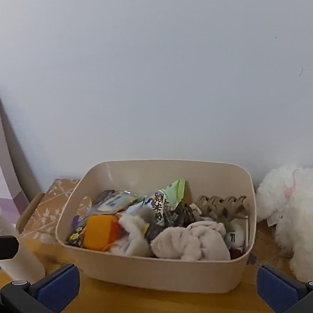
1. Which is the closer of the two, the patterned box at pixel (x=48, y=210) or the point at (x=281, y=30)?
point at (x=281, y=30)
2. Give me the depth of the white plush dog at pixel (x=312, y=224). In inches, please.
13
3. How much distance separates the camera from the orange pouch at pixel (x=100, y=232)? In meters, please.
0.41
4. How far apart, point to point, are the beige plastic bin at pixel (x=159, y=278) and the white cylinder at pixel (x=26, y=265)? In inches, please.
9
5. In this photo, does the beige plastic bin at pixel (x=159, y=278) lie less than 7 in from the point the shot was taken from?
Nope
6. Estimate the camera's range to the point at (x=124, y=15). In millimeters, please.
425
